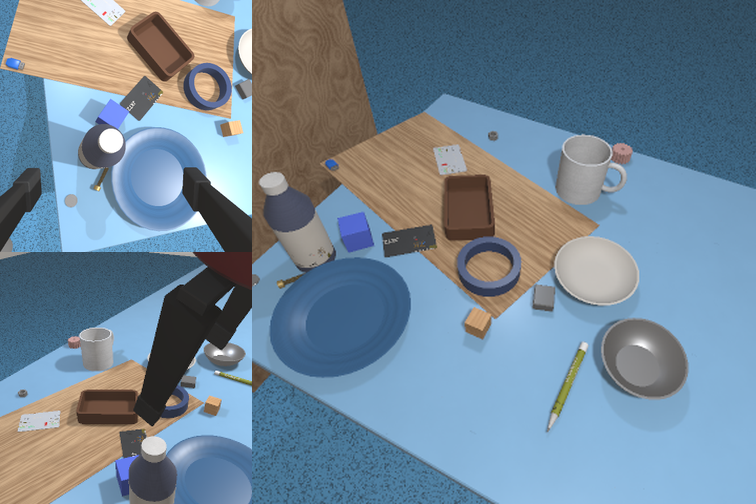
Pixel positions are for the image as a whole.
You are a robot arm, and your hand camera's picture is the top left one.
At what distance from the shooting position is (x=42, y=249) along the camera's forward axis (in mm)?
947

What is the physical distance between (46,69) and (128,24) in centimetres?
20.7

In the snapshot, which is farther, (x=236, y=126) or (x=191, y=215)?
(x=236, y=126)

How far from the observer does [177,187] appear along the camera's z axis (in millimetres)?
472

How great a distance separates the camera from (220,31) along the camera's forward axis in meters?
0.580

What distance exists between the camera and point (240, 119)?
21.48 inches

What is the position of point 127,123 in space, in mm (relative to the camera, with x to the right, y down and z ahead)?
(3, -5, 476)

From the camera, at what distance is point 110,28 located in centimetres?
50.8

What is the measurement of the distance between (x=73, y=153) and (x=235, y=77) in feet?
1.332

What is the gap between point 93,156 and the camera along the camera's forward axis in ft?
1.051

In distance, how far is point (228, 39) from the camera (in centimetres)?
58.1

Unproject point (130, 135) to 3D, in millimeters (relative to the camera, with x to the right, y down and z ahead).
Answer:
(8, 19, 473)

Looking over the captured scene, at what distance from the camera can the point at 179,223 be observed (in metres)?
0.444

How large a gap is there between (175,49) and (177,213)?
34.4cm

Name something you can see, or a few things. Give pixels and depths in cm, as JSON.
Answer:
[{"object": "tray", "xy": [160, 46], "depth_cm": 52.7}, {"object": "plug", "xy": [14, 63], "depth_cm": 43.5}, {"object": "bottle", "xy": [105, 143], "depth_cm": 29.0}, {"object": "plate", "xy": [155, 178], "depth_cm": 46.5}, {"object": "card", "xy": [141, 98], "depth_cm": 49.3}, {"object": "coin", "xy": [71, 200], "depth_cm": 41.9}]

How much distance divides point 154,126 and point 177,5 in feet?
0.988
